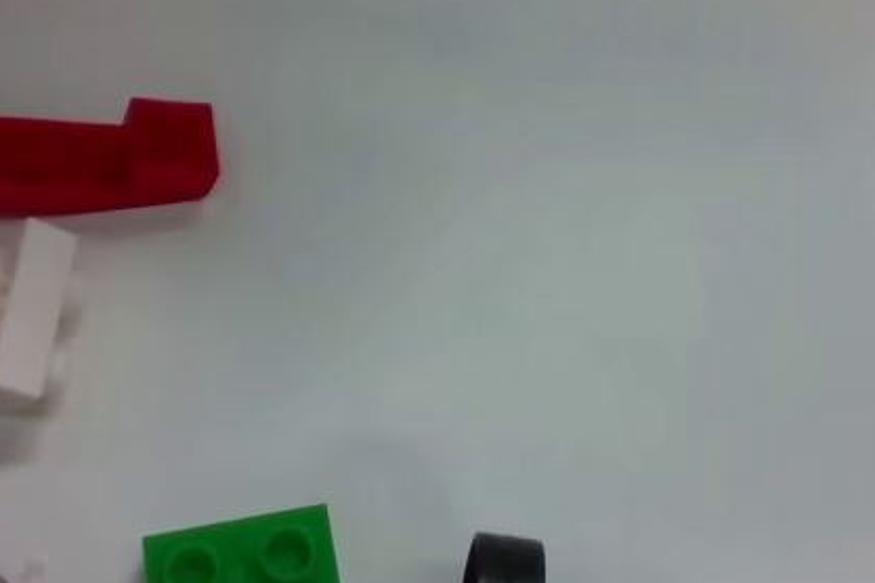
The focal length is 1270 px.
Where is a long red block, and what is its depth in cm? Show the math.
Location: (9, 166)
Edges: (78, 123), (86, 210)
Apparent size = √((86 - 78)² + (210 - 123)²) = 87 px
Physical size ≈ 1.7 cm
Distance = focal length × physical size / apparent size = 1270 × 1.7 / 87 = 24.8 cm
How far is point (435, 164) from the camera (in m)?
0.254
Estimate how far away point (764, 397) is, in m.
0.239
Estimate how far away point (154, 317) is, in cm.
23.8
